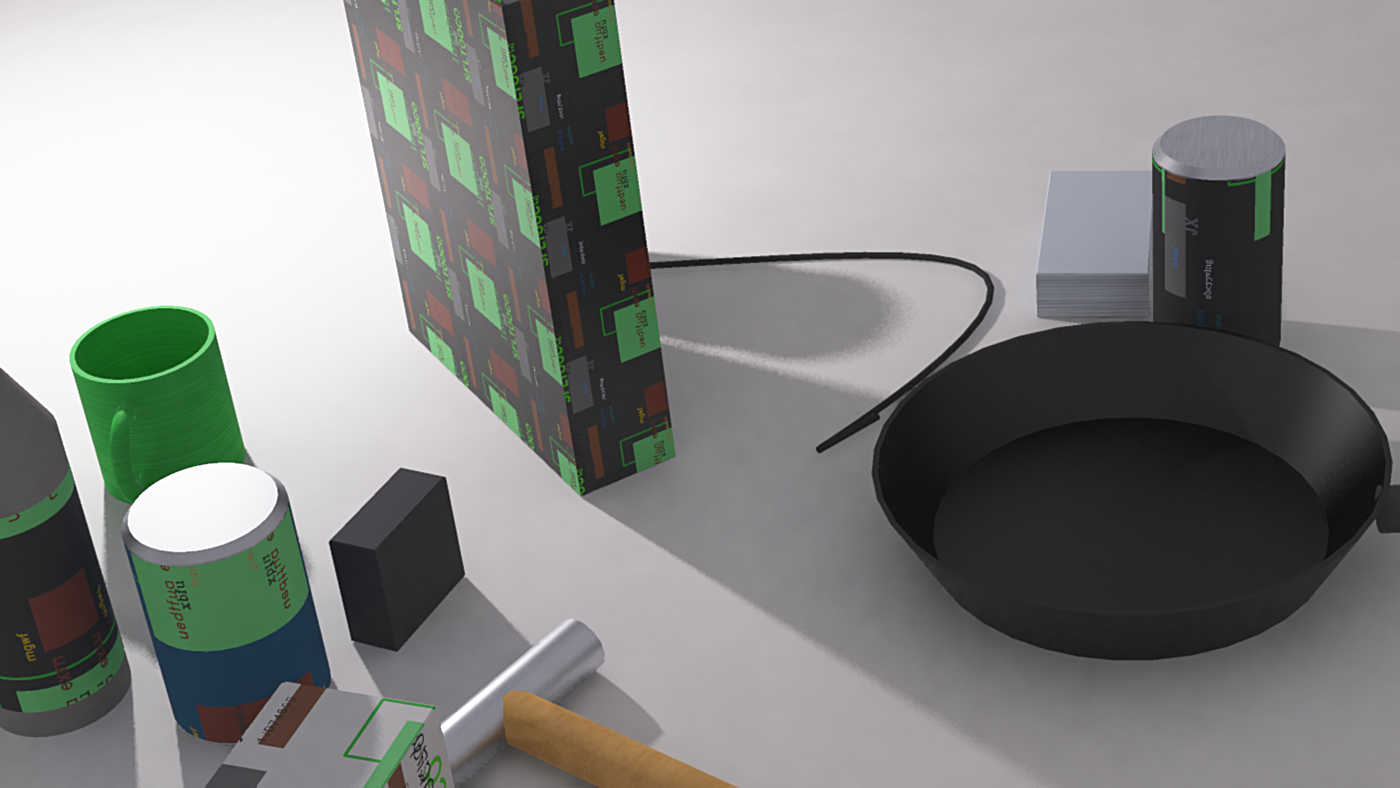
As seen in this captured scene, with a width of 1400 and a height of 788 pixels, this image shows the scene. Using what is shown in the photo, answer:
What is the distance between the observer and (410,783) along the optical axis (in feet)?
3.297

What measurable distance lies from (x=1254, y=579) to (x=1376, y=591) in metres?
0.054

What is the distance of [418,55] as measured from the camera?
1.224 m

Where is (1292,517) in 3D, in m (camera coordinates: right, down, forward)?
(0.281, 0.059, 1.168)

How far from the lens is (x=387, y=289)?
1.452 m

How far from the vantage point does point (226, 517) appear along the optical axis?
3.526ft

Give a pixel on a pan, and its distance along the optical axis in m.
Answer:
[1133,485], 1.203 m

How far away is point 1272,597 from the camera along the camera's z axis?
1.067 m

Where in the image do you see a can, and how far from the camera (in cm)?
(1219, 225), 123.0 cm

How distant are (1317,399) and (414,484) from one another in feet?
1.437

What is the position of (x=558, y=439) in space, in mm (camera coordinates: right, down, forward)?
(-72, 23, 1249)

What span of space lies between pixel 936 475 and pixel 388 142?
1.141 feet

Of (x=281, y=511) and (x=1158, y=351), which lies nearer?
(x=281, y=511)

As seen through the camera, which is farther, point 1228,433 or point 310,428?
point 310,428

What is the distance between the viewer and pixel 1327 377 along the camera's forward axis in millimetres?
1192

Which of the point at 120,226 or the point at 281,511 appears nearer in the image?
the point at 281,511

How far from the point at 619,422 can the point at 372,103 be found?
22.8 cm

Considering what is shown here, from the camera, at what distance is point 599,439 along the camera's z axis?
1.241 meters

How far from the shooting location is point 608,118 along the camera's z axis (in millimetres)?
1160
